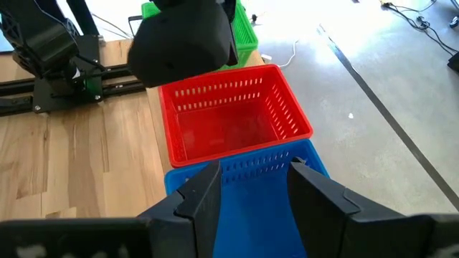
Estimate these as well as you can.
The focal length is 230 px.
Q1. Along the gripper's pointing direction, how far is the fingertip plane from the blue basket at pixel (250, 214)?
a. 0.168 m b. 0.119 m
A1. b. 0.119 m

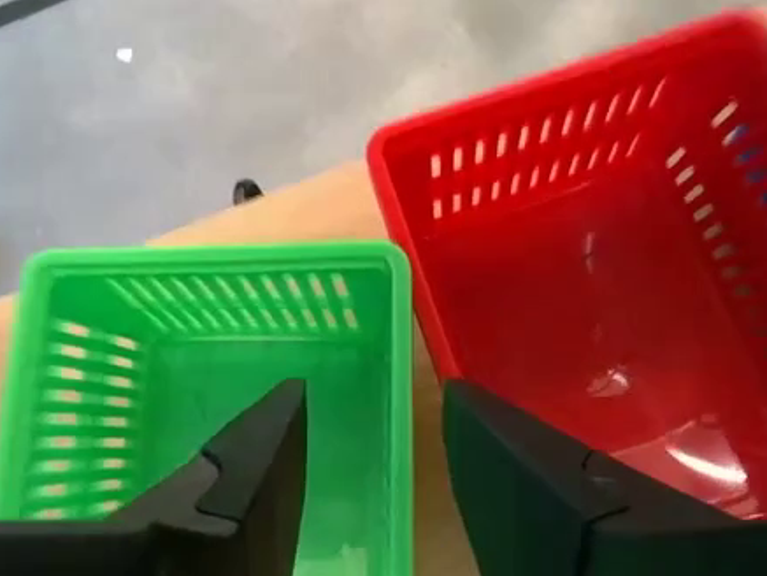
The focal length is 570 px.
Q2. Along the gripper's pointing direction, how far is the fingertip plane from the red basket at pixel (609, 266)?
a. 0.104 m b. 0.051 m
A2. a. 0.104 m

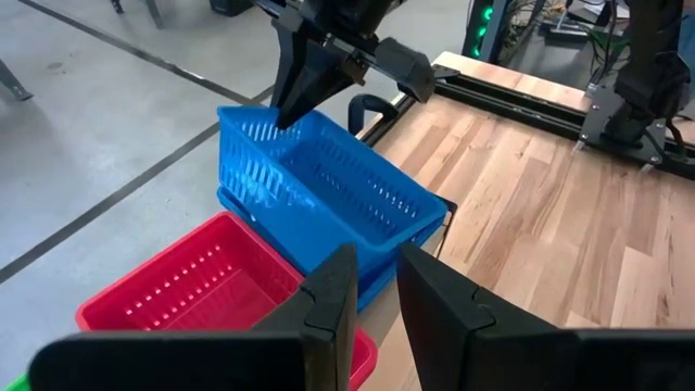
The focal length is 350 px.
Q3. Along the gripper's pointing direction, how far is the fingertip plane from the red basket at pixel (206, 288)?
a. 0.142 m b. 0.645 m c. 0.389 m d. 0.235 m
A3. a. 0.142 m

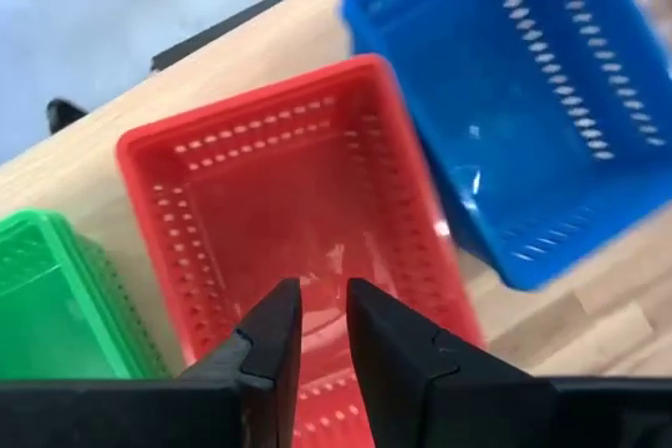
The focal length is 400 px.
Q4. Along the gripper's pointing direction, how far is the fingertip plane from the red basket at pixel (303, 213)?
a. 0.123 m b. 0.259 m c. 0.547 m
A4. a. 0.123 m

